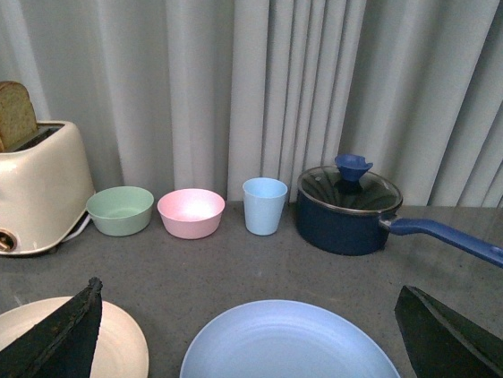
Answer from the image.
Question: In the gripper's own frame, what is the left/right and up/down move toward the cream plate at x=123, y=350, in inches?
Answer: left by 4.4 in, down by 10.1 in

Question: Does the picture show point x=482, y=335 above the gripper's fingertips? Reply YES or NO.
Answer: NO

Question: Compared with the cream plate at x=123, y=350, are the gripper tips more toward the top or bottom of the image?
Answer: top

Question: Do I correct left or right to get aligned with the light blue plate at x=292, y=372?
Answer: right

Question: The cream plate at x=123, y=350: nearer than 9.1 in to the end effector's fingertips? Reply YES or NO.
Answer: NO

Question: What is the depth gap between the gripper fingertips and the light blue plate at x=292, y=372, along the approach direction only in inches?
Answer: around 6.9 in

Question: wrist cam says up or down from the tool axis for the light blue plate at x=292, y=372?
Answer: down

